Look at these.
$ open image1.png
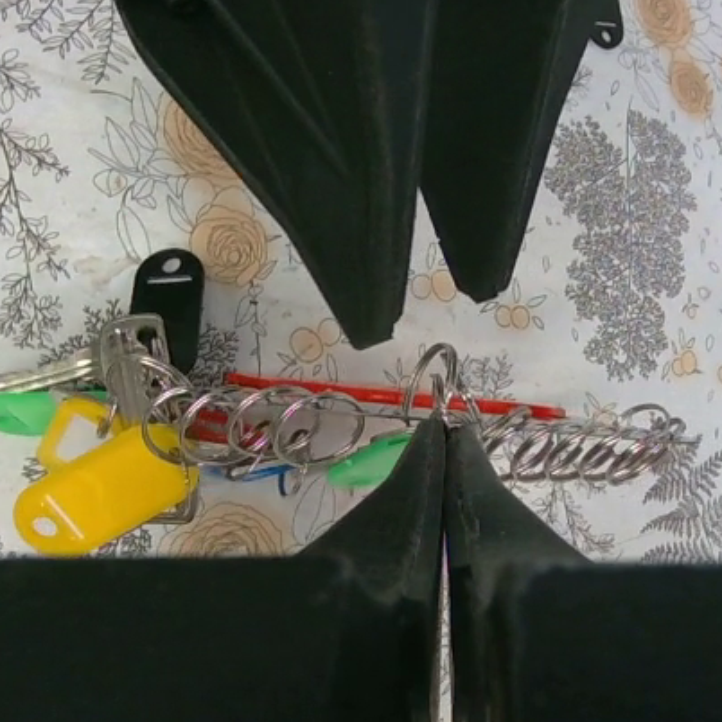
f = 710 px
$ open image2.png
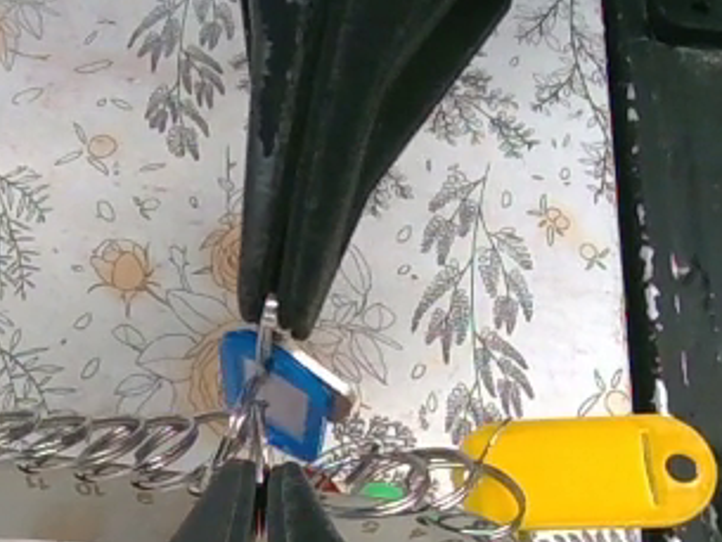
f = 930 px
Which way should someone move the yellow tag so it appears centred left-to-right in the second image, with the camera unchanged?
Left
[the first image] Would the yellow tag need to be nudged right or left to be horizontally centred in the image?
Right
